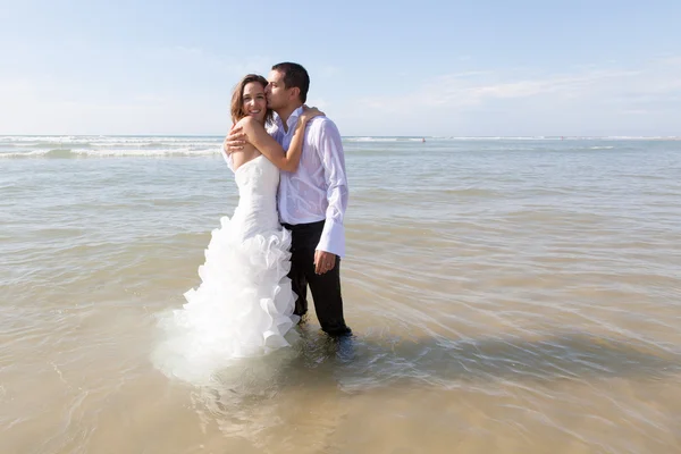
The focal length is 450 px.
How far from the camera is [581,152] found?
35.0 meters

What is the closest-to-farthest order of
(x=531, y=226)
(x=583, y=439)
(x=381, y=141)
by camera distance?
(x=583, y=439) → (x=531, y=226) → (x=381, y=141)

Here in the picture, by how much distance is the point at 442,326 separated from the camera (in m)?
4.01

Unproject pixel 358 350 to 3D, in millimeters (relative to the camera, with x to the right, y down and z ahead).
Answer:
(140, 982, 3588)

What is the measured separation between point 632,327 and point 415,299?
6.24ft

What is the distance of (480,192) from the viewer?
11250 mm

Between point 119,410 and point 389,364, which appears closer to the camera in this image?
point 119,410

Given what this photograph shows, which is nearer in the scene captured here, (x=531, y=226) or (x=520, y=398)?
(x=520, y=398)

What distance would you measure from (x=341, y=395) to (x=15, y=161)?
21.6 m

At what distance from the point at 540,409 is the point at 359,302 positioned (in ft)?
6.89

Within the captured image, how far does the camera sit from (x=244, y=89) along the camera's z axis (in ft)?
10.3

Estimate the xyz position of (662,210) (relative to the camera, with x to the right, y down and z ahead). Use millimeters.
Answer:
(6169, -316, 8625)

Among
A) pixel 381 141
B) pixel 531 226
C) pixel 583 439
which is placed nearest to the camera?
pixel 583 439

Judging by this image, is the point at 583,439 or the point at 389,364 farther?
the point at 389,364

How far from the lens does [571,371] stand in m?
3.25

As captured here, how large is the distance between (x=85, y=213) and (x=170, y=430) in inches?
261

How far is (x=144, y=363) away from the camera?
11.0 ft

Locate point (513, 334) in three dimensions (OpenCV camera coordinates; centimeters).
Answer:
(148, 92, 385)

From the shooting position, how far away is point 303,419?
2697 mm

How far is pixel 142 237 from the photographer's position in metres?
6.50

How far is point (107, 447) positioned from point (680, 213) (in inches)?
381

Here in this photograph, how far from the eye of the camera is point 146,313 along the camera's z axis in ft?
13.9

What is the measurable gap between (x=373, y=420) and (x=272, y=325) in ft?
3.00
